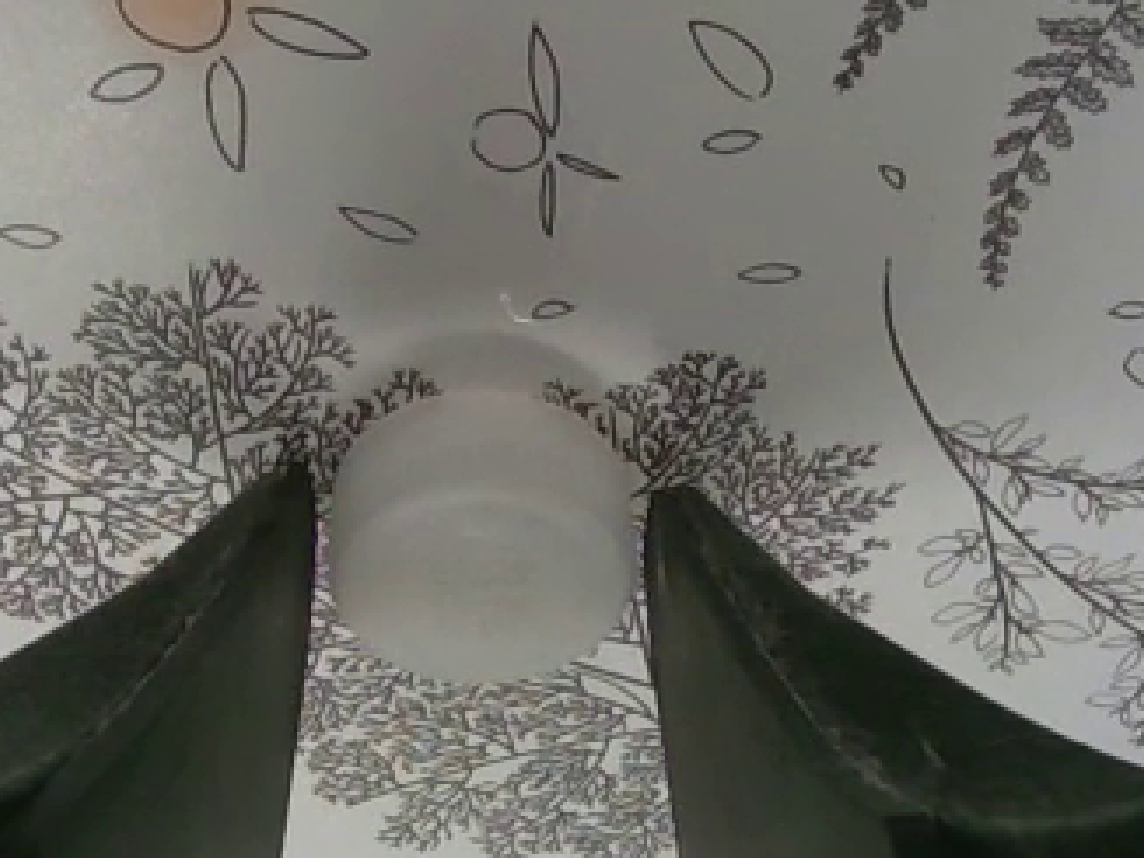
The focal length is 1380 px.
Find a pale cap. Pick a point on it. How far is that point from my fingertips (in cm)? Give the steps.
Where the fingertips would meet: at (477, 508), depth ≈ 14.9 cm
Pale cap: at (474, 548), depth ≈ 13.5 cm
Forward = object depth − fingertip depth = 13.5 − 14.9 = -1.4 cm
Right of the fingertips ≈ 0.0 cm
Down from the fingertips ≈ 0.2 cm
Straight-line distance = √(forward² + right² + down²) = √((-1.4)² + 0.0² + 0.2²) = 1.4 cm
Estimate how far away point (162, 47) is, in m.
0.119
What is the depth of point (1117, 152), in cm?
12.7
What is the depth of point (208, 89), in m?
0.122
